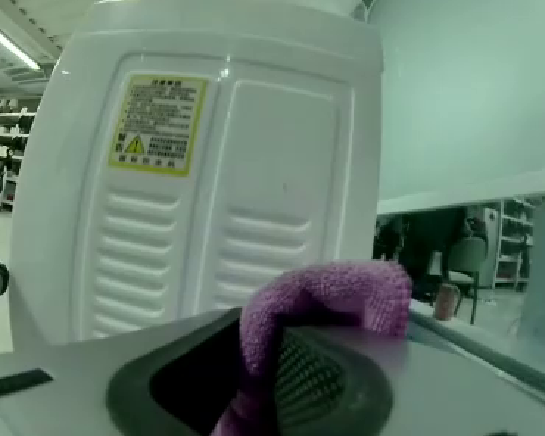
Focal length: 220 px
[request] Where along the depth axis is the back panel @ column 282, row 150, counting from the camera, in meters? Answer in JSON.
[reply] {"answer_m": 0.131}
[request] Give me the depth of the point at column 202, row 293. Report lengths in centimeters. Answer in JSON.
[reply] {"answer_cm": 12.5}
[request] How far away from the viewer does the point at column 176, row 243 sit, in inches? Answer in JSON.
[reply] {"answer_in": 4.9}
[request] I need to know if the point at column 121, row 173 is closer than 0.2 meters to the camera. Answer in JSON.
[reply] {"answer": true}
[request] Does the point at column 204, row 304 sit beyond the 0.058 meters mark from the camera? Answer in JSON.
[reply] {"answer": true}
